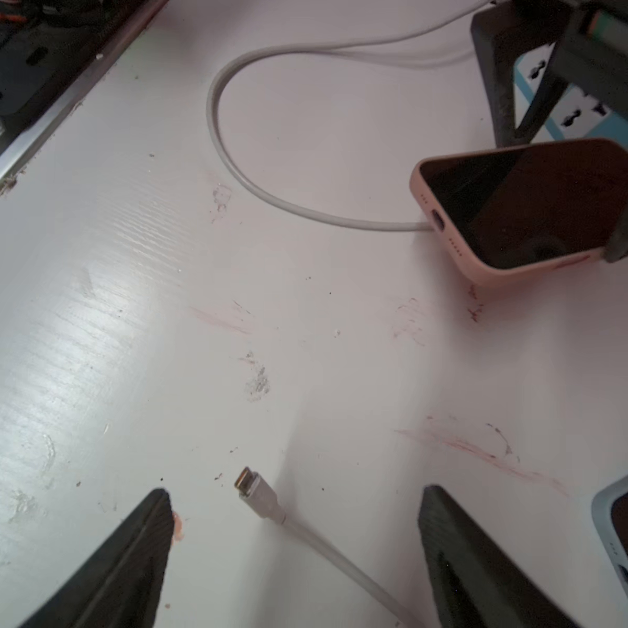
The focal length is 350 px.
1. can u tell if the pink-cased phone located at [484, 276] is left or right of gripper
For the pink-cased phone located at [484, 276], it's right.
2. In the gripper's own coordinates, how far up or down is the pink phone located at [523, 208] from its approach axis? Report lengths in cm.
For the arm to point straight at the pink phone located at [523, 208], its up/down shift in the gripper's frame is 5.0 centimetres up.
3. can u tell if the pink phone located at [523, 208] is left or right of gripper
For the pink phone located at [523, 208], it's right.
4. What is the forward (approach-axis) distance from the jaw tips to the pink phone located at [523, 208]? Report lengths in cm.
11.9 centimetres.
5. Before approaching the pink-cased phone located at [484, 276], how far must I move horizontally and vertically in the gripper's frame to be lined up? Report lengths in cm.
You'd move 8.3 centimetres to the right and 3.1 centimetres up.
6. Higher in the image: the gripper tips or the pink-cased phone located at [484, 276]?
The pink-cased phone located at [484, 276] is higher in the image.
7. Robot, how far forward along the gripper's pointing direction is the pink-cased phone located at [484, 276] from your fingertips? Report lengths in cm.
Still 8.1 centimetres.
